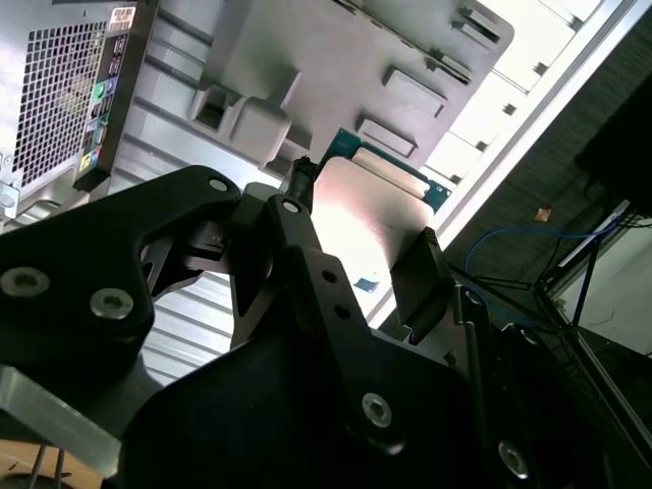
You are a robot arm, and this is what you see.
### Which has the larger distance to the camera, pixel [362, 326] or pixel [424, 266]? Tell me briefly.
Pixel [424, 266].

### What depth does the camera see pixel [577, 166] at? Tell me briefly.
Its depth is about 123.5 centimeters.

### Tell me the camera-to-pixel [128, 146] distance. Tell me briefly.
Pixel [128, 146] sits about 38.3 centimeters away.

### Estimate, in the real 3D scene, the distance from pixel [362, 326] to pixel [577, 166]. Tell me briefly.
Just about 141.2 centimeters.

